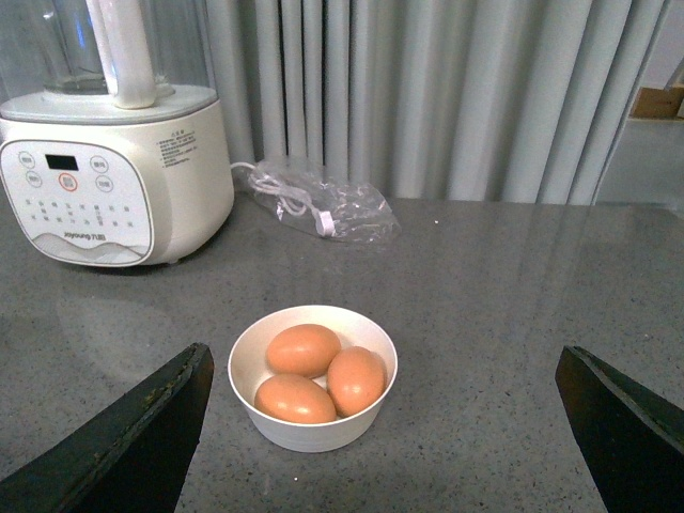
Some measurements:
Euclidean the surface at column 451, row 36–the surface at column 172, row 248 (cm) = 46.3
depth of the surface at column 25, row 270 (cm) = 48.0
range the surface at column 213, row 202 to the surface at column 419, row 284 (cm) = 25.7
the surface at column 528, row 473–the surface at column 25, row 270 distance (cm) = 54.0
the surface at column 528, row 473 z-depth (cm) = 27.9
